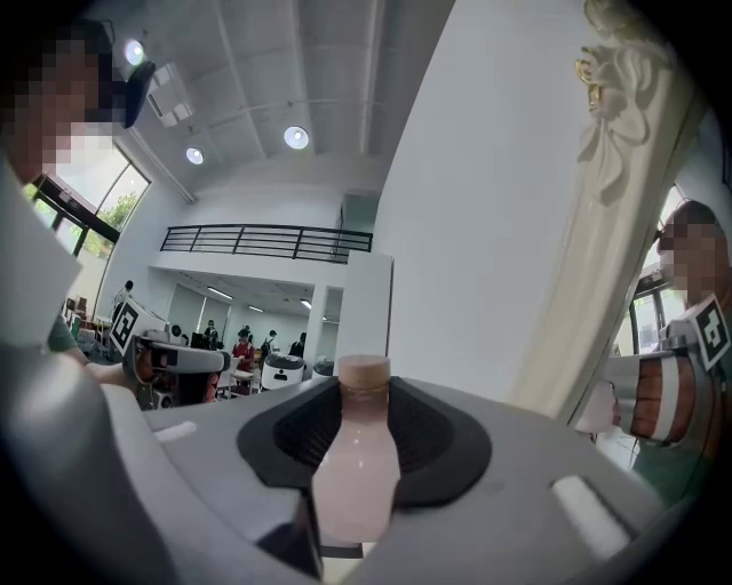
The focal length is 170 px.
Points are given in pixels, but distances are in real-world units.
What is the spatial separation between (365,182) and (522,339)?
190.09 inches

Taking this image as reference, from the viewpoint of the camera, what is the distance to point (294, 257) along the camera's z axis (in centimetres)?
334.5

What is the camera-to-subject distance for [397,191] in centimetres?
107.2

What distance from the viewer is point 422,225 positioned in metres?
0.520

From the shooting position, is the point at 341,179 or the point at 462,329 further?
the point at 341,179

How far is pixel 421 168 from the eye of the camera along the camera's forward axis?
566 millimetres

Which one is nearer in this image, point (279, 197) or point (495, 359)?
point (495, 359)

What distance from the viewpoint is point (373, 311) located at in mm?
861

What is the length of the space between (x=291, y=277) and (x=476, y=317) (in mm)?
3300

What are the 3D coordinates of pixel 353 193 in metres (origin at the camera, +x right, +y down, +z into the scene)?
(-0.301, -2.515, 4.041)

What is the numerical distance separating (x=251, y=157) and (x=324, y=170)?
2604 mm

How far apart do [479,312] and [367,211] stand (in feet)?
16.412

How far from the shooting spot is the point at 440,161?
1.261 ft

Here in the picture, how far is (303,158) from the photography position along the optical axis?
411.8cm

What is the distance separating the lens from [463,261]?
0.276m

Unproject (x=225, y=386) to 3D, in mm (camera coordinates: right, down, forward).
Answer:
(-2097, 1419, 1978)

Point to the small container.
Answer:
[357, 463]

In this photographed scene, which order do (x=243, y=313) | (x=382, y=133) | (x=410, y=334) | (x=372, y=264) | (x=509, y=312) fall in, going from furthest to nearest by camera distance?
(x=243, y=313) → (x=382, y=133) → (x=372, y=264) → (x=410, y=334) → (x=509, y=312)
